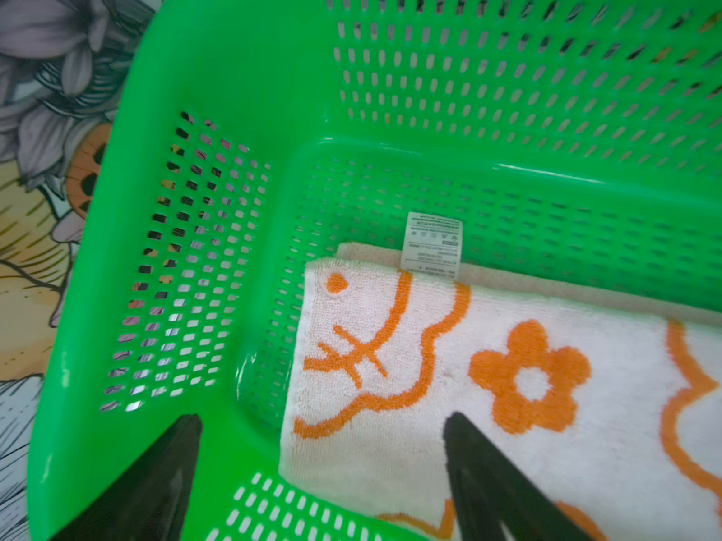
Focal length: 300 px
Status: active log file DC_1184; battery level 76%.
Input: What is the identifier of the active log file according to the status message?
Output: DC_1184
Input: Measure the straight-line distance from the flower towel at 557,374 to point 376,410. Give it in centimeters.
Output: 8.9
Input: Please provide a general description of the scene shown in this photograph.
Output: A folded white towel with orange designs, including a flower, lies inside a green perforated plastic basket. A printed label protrudes from the edge of the towel. A floral-patterned surface is visible outside the basket on the left, and dark, blurry gripper tips appear at the bottom.
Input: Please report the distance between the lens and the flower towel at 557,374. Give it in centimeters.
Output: 16.1
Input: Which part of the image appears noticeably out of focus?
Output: The dark gripper tips at the bottom
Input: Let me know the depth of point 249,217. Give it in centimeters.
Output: 17.3
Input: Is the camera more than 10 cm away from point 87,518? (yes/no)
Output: no
